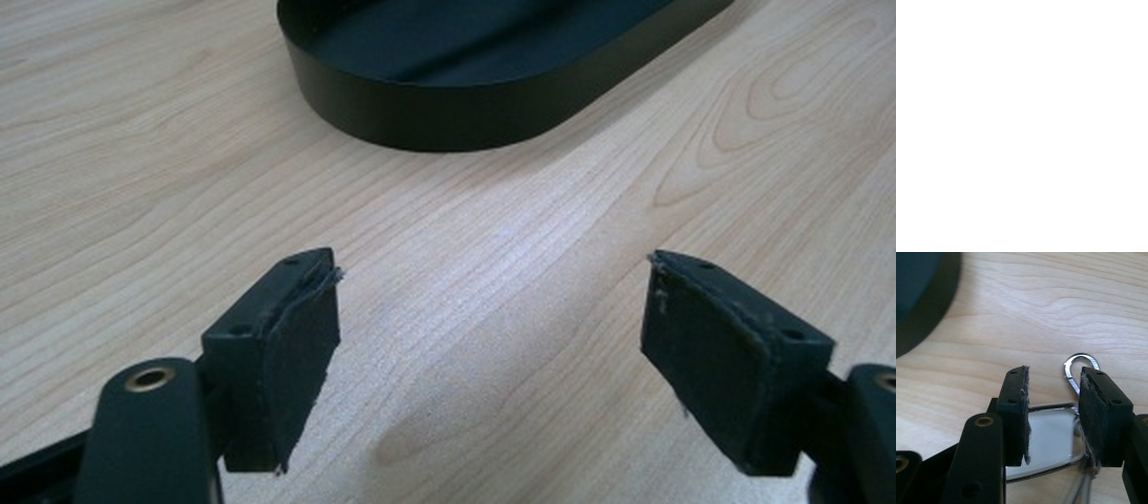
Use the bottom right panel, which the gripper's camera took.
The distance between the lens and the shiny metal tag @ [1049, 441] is 13.6 cm.
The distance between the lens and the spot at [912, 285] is 16.0 cm.
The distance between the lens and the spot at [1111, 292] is 14.9 cm.
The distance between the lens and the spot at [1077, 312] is 15.0 cm.
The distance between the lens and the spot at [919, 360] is 15.6 cm.
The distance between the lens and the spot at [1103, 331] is 14.7 cm.
